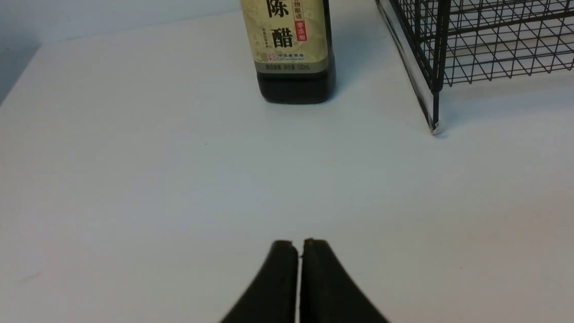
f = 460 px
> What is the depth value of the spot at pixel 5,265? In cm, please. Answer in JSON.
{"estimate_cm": 31}
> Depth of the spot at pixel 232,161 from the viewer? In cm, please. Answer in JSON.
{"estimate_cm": 34}
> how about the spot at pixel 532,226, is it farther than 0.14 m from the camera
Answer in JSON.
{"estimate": true}
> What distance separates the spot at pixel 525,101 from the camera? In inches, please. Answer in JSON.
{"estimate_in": 13}
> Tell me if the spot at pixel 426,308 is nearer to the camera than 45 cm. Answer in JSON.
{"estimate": true}
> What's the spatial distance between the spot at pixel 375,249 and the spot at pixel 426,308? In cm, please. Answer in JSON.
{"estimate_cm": 4}
